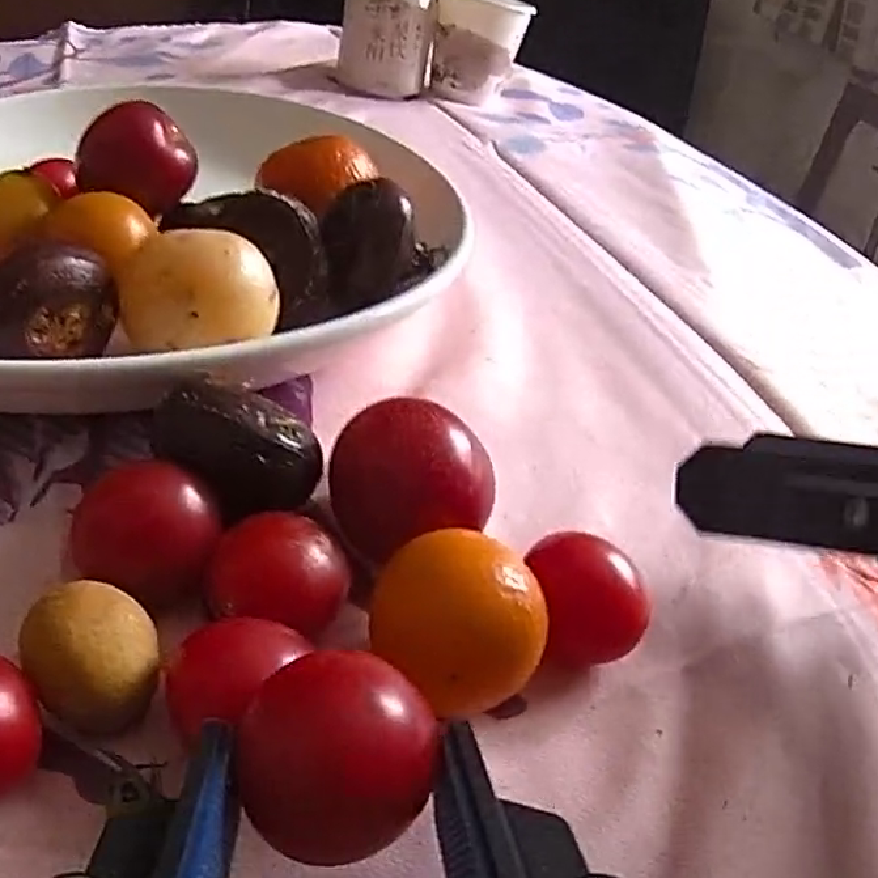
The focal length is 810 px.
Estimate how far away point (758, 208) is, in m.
0.437
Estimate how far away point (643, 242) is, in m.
0.365
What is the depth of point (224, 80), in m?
0.487
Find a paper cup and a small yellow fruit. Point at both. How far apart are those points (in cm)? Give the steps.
Paper cup: pixel (479, 26), depth ~ 47.5 cm
Small yellow fruit: pixel (87, 640), depth ~ 14.0 cm
Offset across the image ~ 41.1 cm
Depth offset = 47.5 - 14.0 = 33.5 cm
Distance = sqrt(offset across the image**2 + depth offset**2) = sqrt(41.1**2 + 33.5**2) = 53.0 cm
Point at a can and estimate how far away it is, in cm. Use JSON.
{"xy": [385, 33], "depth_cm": 47.2}
